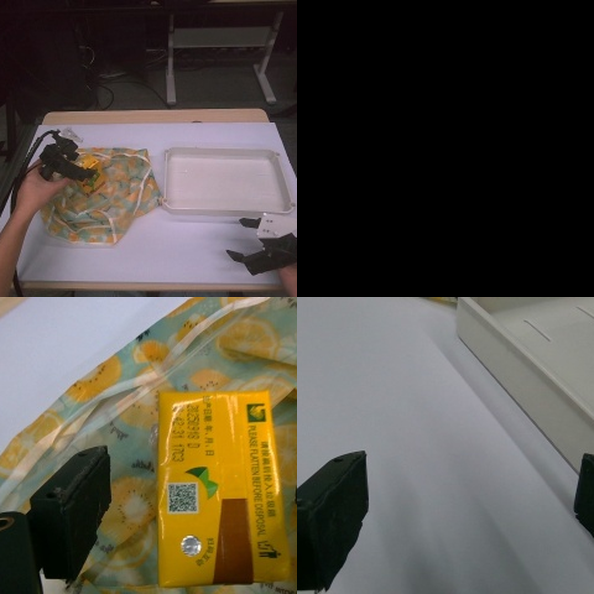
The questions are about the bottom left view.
Question: what depth is the yellow drink box at (219, 485) at
[mm] No need to be exact. Digits only.
Answer: 85

Question: Depth reading at the surface at (188, 386) (mm)? No need to be exact. Digits only.
Answer: 200

Question: Given 84 mm, is the surface at (201, 358) nearer the camera than that? Write 1 for yes and 0 for no.
Answer: 0

